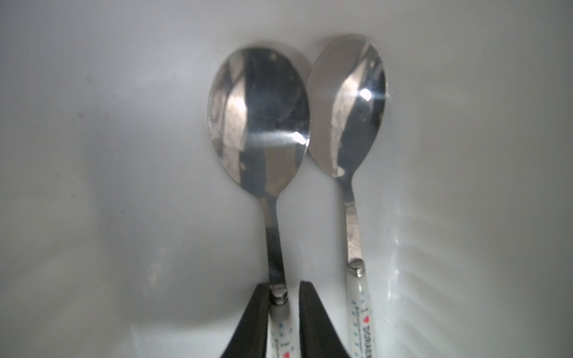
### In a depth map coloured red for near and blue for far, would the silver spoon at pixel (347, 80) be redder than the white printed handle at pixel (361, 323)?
Yes

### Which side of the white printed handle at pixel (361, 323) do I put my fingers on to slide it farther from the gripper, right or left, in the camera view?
Left

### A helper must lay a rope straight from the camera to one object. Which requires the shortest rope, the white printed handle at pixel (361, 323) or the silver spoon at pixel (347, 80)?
The silver spoon

